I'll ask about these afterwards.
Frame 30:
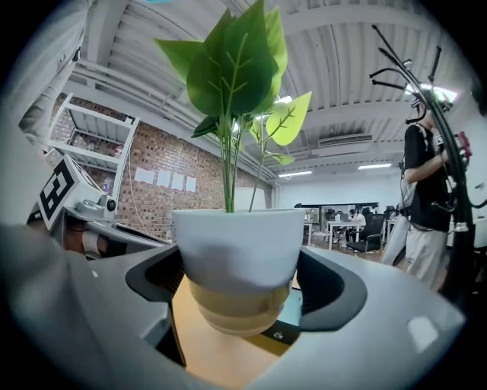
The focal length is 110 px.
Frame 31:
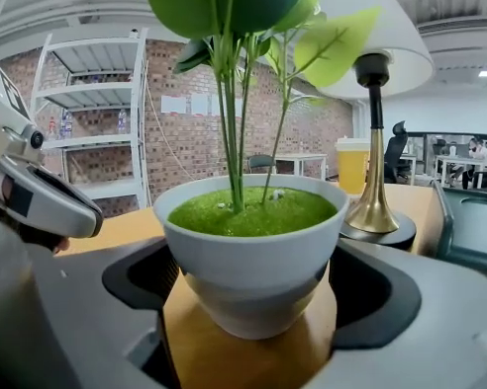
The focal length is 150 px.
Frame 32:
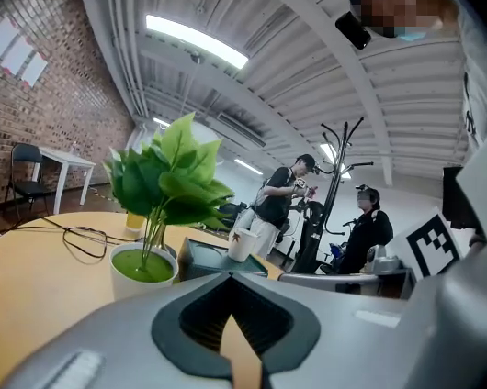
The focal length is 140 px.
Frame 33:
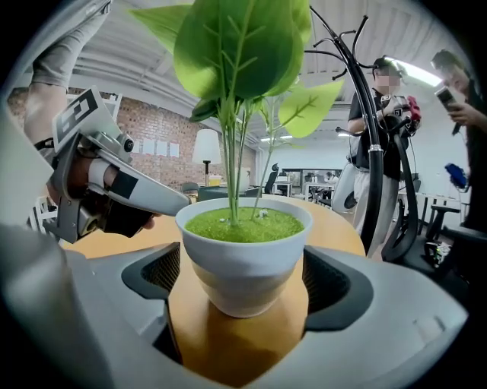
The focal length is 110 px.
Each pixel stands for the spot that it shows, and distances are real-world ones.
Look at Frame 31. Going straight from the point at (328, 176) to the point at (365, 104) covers 8.1 ft.
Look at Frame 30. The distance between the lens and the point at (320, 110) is 5.4 ft.
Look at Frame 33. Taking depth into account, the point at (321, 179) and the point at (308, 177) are 3.0 ft apart.
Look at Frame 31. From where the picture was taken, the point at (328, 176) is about 11.3 ft away.
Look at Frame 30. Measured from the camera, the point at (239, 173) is 11.6 ft away.
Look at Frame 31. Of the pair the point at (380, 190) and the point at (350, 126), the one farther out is the point at (350, 126).
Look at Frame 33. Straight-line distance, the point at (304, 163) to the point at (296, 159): 1.1 ft.
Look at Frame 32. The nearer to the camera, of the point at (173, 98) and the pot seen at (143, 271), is the pot seen at (143, 271).
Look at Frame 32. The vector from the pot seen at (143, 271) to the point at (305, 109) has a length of 9.4 ft.
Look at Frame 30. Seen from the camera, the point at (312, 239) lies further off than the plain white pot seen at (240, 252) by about 11.5 ft.
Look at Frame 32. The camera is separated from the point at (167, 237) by 1.7 ft.
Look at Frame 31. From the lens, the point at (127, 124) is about 3.3 ft away.
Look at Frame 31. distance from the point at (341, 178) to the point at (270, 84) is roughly 8.2 ft
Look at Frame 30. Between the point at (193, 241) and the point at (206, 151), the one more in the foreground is the point at (193, 241).
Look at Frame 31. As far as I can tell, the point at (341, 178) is 1.1 ft from the camera.
